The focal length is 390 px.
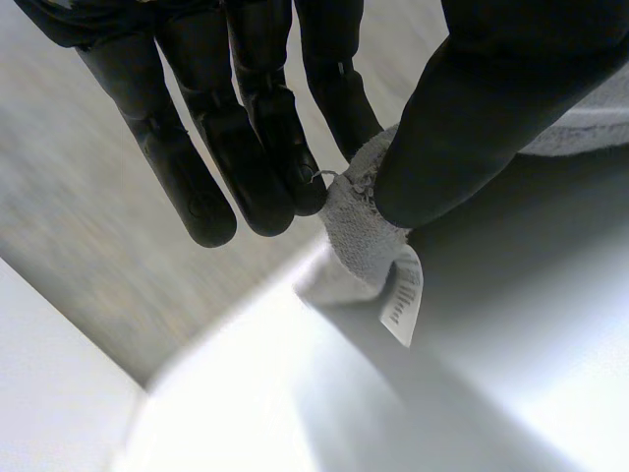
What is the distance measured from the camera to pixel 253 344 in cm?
46.1

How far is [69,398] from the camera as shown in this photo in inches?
17.45

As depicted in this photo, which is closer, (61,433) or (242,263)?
(61,433)

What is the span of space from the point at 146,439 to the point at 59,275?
10.10 inches

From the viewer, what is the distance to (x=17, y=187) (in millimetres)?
501

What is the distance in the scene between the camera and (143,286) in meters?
0.560

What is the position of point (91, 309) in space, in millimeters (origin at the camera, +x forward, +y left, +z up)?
(548, 320, -100)

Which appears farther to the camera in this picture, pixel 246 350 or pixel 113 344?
pixel 113 344

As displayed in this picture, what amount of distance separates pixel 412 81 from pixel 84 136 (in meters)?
0.488

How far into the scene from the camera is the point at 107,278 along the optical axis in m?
0.546

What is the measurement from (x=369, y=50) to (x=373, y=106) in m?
0.083

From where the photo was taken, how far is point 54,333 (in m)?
0.490

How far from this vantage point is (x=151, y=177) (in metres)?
0.539

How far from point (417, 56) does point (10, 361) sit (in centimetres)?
67.5

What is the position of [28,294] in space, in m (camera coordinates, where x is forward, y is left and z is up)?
(0.496, 0.373, -0.072)

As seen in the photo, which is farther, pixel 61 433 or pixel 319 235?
pixel 319 235

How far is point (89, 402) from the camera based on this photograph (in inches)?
18.12

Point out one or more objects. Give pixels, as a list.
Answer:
- small white label (401, 304)
